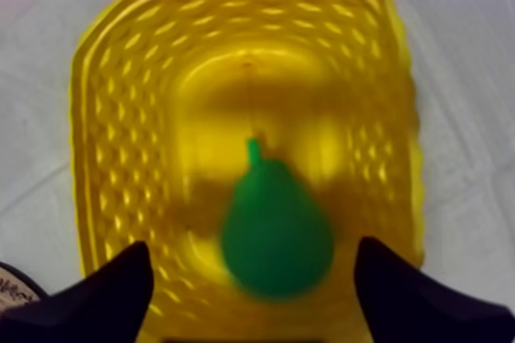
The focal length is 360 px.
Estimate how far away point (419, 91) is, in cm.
25.0
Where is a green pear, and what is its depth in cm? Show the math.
Pixel: (275, 238)
Opposite edges: (260, 296), (297, 178)
Apparent size = sqrt((297 - 260)^2 + (296 - 178)^2) = 124 px
Real size: about 9.2 cm
Depth = focal length * real size / apparent size = 360 * 9.2 / 124 = 26.7 cm
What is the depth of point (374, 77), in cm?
20.0
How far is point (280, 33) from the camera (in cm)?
23.6
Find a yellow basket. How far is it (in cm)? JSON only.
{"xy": [89, 137], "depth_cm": 17.9}
